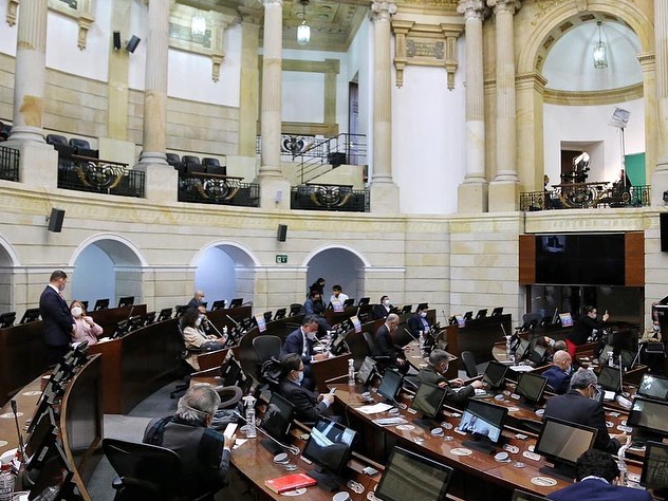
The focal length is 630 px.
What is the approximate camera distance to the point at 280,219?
18457 mm

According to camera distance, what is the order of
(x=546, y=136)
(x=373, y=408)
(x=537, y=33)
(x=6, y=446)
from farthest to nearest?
(x=546, y=136) → (x=537, y=33) → (x=373, y=408) → (x=6, y=446)

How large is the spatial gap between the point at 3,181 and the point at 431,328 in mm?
9295

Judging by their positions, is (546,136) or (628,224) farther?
(546,136)

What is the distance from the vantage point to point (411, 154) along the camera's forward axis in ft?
68.5

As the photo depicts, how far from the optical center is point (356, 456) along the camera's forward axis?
5142 mm

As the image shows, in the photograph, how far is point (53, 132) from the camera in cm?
1816

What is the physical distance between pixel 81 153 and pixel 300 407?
11.7 meters

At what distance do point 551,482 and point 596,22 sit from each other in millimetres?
20453

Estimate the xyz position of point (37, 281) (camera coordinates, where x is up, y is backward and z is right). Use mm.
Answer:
(-637, -13083, -6095)

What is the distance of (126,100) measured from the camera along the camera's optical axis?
770 inches

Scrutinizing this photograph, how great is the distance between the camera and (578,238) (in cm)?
1780

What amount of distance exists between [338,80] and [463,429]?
821 inches

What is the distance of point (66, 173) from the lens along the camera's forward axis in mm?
14506

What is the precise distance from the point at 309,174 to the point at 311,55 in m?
6.00

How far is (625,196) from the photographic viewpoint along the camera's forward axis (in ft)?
58.0

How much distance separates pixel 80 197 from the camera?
14181 millimetres

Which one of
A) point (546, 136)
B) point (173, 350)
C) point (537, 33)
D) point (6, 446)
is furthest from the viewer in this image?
point (546, 136)

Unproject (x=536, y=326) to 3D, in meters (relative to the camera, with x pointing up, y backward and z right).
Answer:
(-1.72, -14.28, 4.61)

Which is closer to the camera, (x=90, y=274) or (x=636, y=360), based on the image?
(x=636, y=360)

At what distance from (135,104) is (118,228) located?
654 cm

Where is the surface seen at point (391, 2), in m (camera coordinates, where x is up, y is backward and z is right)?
(8.05, -20.21, 1.87)

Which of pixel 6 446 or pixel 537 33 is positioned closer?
pixel 6 446
